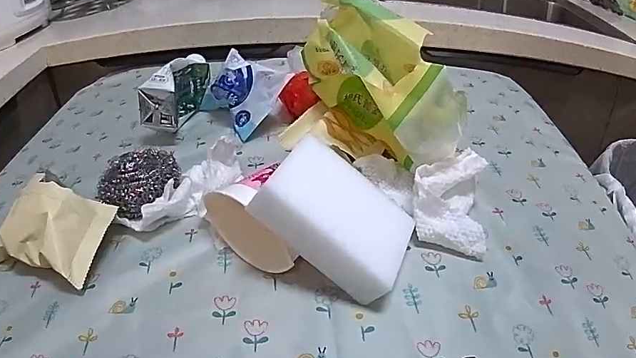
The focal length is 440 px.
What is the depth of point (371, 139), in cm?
36.1
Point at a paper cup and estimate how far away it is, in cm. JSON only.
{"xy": [226, 208], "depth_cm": 30.6}
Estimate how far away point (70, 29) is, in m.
0.681
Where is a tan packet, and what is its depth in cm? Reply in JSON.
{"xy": [51, 227], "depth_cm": 30.1}
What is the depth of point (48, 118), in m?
0.676
